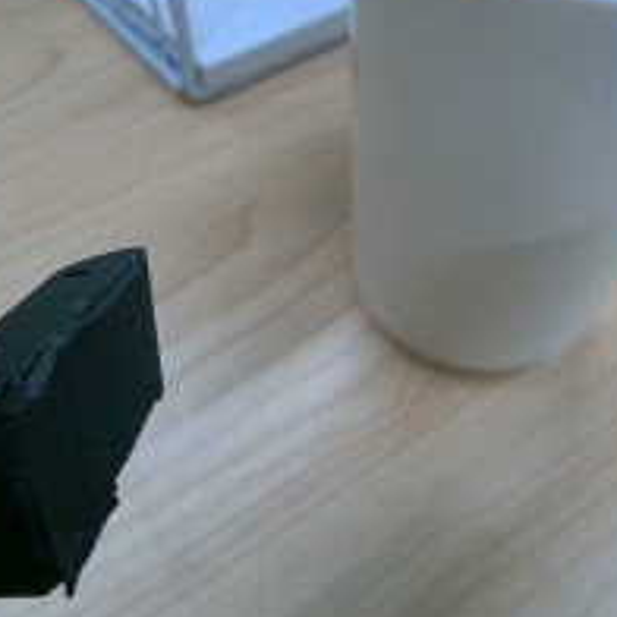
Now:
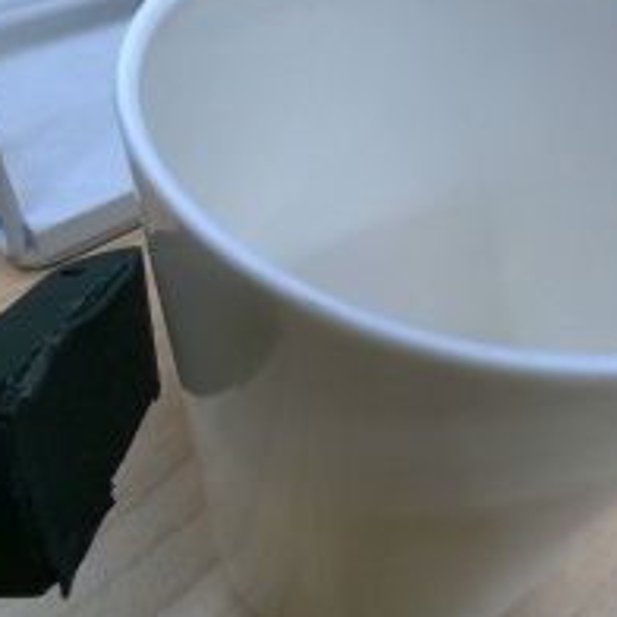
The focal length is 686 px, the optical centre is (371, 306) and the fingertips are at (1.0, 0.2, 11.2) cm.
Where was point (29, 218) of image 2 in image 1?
[201, 57]
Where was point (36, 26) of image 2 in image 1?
out of view
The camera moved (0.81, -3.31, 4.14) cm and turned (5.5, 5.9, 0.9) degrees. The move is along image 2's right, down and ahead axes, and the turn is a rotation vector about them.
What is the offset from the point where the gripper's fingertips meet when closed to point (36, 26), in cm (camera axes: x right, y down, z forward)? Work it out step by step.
In image 1: out of view, so can't triangulate
Depth ≈ 22.5 cm
Right of the camera ≈ -11.1 cm
Down from the camera ≈ -9.3 cm
Offset = (right, down, depth) - fingertips = (-11.1, -9.3, 22.5) - (1.0, 0.2, 11.2) = (-12.1, -9.5, 11.3) cm
Between the fingers? no
